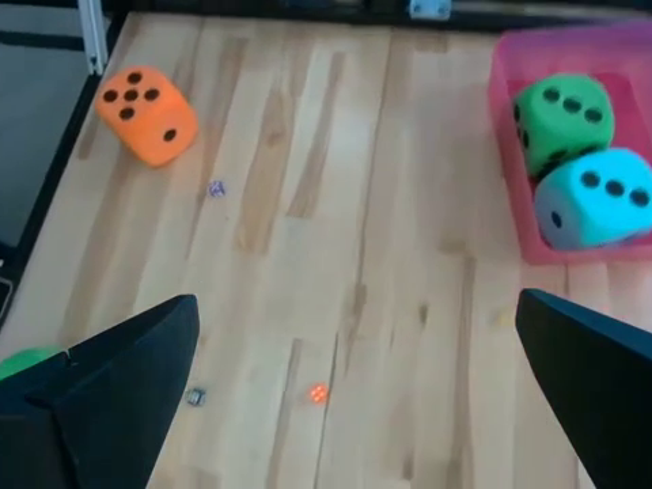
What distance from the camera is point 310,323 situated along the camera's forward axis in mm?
455

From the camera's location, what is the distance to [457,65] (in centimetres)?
54.9

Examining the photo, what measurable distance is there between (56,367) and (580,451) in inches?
3.81

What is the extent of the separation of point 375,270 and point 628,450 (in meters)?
0.394

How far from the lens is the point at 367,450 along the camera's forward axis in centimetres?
41.3

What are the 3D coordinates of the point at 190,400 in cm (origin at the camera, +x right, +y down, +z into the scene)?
(-13.3, 15.3, 43.7)

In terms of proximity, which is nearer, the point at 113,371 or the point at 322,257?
the point at 113,371

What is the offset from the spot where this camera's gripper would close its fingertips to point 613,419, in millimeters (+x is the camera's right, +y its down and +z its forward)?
(41, 13, -31)

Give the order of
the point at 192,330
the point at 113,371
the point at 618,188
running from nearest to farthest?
the point at 113,371 < the point at 192,330 < the point at 618,188

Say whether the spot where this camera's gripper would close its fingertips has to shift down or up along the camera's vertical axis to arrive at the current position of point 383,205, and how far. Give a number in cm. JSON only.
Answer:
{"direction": "up", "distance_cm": 6.1}

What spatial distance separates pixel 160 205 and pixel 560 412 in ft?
1.610

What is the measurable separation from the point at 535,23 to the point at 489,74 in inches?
3.64

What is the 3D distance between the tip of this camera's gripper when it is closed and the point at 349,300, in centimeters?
35.4

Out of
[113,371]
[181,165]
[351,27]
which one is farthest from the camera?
[351,27]

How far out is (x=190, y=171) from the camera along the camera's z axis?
526mm

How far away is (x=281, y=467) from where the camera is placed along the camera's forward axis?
413 mm

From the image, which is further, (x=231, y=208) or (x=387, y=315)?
(x=231, y=208)

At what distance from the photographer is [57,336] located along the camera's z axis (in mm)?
470

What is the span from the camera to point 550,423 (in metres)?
0.408

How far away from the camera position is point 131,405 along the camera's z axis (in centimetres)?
7.7

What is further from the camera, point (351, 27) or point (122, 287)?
point (351, 27)

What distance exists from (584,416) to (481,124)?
48.6cm

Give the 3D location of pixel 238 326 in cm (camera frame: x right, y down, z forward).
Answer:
(-9.1, 8.5, 46.0)

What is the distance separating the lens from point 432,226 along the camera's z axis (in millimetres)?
481

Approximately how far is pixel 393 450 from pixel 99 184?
0.441 m

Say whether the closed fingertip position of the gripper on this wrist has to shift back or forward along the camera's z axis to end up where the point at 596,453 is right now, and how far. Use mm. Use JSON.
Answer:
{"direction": "back", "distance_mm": 27}

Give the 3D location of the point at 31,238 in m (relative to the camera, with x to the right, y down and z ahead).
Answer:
(-0.342, -0.007, 0.511)
